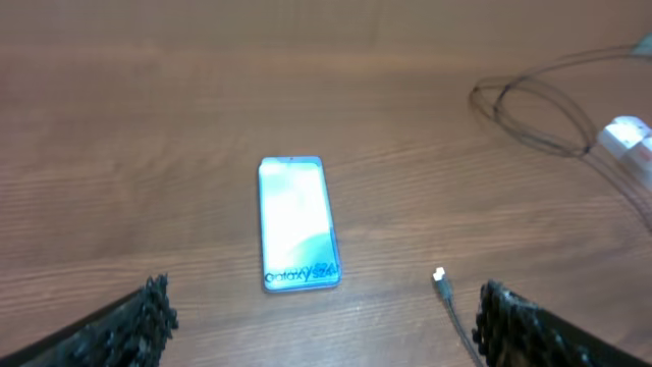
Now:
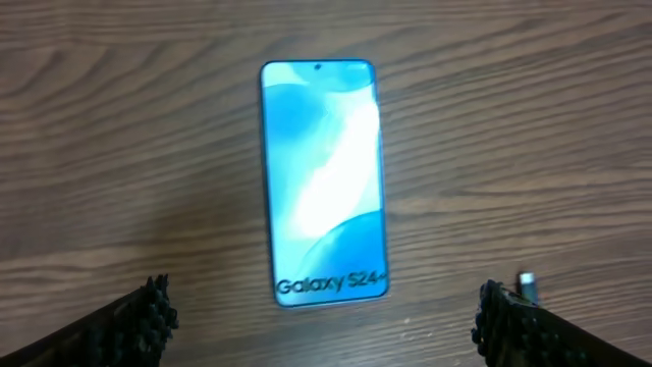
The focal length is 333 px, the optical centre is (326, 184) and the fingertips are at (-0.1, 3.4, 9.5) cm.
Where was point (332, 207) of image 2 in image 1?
[299, 230]
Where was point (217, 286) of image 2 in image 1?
[226, 281]
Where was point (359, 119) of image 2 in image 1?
[313, 184]
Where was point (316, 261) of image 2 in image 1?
[290, 262]
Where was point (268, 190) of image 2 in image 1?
[261, 222]
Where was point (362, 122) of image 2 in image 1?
[315, 185]
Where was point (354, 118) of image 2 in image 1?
[310, 183]
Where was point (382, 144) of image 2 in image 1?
[329, 200]
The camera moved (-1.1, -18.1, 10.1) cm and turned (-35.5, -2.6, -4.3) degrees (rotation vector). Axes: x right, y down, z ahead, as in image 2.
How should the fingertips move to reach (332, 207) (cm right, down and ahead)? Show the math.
Same point in image 1: (299, 230)
Lens distortion: small
Without the rotation = (299, 230) rotated by (35.5, 2.6, 4.3) degrees = (317, 8)
Parallax in y = 8 - 207 = -199 px
Pixels from centre = 8 - 184 = -176 px
Depth = (focal length * move down - pixels from centre * move ahead) / parallax = (333 * (-18.1) - (-176) * 10.1) / (-199) = (-6027.3 - (-1777.6)) / (-199) = -4249.7 / (-199) = 21.4 cm
Right of the camera = (x - centre x) * depth / focal length = (332 - 326) * 21.4 / 333 = 0.4 cm
Down from the camera = (y - centre y) * depth / focal length = (207 - 184) * 21.4 / 333 = 1.5 cm
Offset = (right, down, depth) - fingertips = (0.4, 1.5, 21.4) - (-0.1, 3.4, 9.5) = (0.5, -1.9, 11.9) cm
Between the fingers? no
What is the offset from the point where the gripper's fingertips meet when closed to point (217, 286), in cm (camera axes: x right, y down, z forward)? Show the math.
Same point in image 1: (226, 281)
Lens distortion: small
Without the rotation = (226, 281) rotated by (35.5, 2.6, 4.3) degrees = (242, 60)
Parallax in y = 60 - 286 = -226 px
Pixels from centre = 60 - 184 = -124 px
Depth = (focal length * move down - pixels from centre * move ahead) / parallax = (333 * (-18.1) - (-124) * 10.1) / (-226) = (-6027.3 - (-1252.4)) / (-226) = -4774.9 / (-226) = 21.1 cm
Right of the camera = (x - centre x) * depth / focal length = (217 - 326) * 21.1 / 333 = -6.9 cm
Down from the camera = (y - centre y) * depth / focal length = (286 - 184) * 21.1 / 333 = 6.5 cm
Offset = (right, down, depth) - fingertips = (-6.9, 6.5, 21.1) - (-0.1, 3.4, 9.5) = (-6.8, 3.1, 11.6) cm
Between the fingers? no
